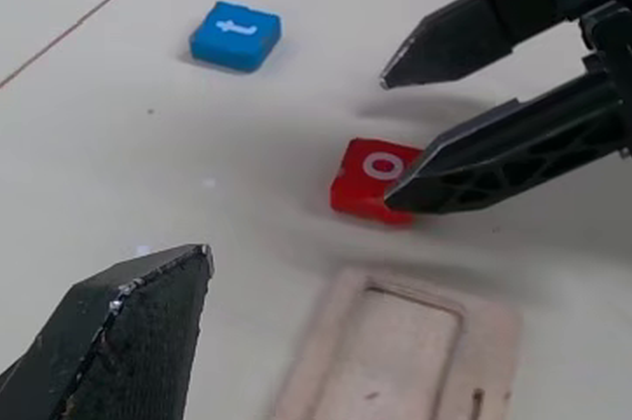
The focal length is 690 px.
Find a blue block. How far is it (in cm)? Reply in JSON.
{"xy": [234, 39], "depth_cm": 28.3}
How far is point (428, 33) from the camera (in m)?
0.26
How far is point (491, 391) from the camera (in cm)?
18.9
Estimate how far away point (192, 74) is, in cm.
28.0
